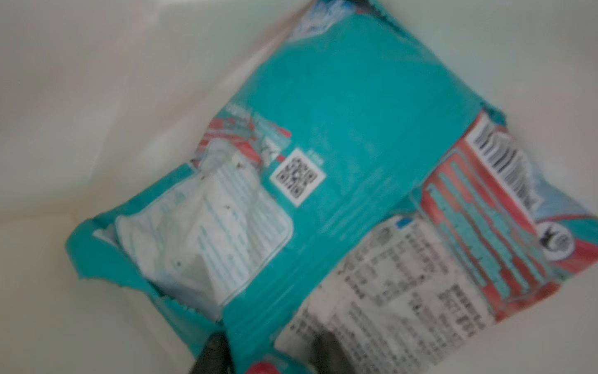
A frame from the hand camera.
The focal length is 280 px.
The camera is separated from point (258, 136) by 10 cm.
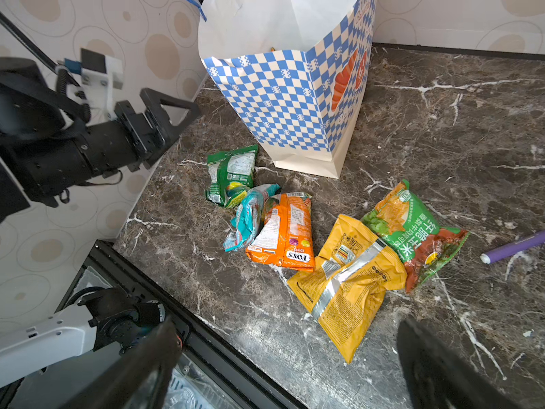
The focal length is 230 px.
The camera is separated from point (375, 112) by 49 cm.
